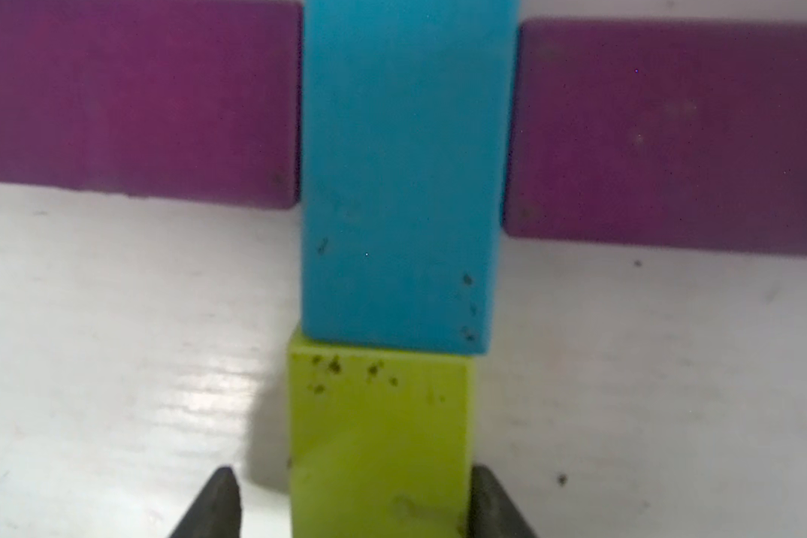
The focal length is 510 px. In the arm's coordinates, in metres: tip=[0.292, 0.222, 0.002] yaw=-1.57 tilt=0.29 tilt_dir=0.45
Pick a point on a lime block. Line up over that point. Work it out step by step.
Lime block: at (377, 463)
Where the gripper would land: (342, 496)
Error right in the image: about 0.007 m
Error up in the image: about 0.020 m
Image right, in the arm's axes = (cos(yaw), sin(yaw)) = (cos(-1.57), sin(-1.57)) = (0.001, -1.000)
Image up, in the arm's axes = (-sin(yaw), cos(yaw)) = (1.000, 0.001)
Move = error right * image right + error up * image up = 0.007 * (0.001, -1.000) + 0.020 * (1.000, 0.001) = (0.020, -0.007) m
Target = tip + move = (0.292, 0.222) + (0.020, -0.007) = (0.312, 0.215) m
Length of the move = sqrt(0.020^2 + (-0.007)^2) = 0.021 m
Lined up to begin with (within 0.02 m)? 0.021 >= 0.02, so no
